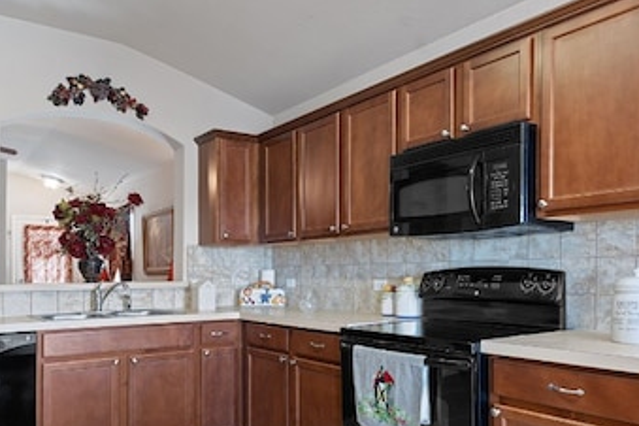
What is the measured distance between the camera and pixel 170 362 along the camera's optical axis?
3437 mm

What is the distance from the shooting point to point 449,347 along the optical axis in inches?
88.2

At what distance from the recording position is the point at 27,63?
373 centimetres

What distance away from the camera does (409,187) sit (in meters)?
2.97

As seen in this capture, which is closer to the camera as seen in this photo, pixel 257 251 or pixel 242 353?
pixel 242 353

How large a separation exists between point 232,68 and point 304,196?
1.06 metres

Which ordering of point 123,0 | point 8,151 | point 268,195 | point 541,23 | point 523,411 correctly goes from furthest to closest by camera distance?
point 8,151
point 268,195
point 123,0
point 541,23
point 523,411

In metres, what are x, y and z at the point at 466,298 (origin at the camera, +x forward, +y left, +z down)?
(2.99, -0.73, 0.43)

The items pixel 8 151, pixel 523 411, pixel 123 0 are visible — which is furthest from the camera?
pixel 8 151

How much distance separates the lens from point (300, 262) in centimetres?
430

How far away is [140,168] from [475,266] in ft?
17.9

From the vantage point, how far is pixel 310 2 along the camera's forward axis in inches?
130

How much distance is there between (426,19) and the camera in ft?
10.7

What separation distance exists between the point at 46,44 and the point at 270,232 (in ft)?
5.96

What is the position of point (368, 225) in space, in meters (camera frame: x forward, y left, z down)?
(3.30, -0.26, 0.08)

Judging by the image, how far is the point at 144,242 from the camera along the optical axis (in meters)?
7.58

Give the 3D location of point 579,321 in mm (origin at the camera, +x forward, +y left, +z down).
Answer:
(2570, -1105, 469)

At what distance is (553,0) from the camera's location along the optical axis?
2847 millimetres

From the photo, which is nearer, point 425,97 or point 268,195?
point 425,97

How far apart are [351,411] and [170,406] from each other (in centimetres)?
127

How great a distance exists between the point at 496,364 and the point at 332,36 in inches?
85.5

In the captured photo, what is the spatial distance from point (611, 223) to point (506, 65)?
0.78 m

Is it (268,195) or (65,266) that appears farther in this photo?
(65,266)
